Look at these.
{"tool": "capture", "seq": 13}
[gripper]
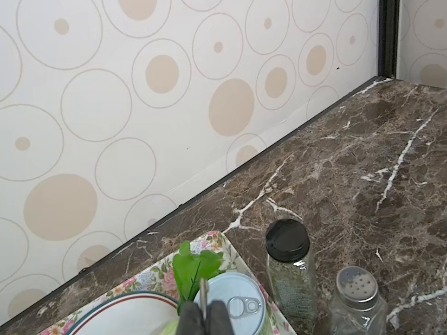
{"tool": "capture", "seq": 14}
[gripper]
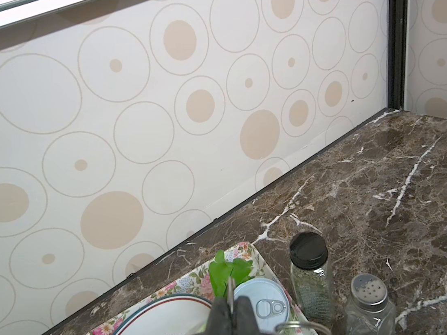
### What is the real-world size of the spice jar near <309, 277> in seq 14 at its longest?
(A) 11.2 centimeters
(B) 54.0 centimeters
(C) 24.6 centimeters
(A) 11.2 centimeters

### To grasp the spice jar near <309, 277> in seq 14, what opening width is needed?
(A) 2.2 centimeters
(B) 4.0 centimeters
(B) 4.0 centimeters

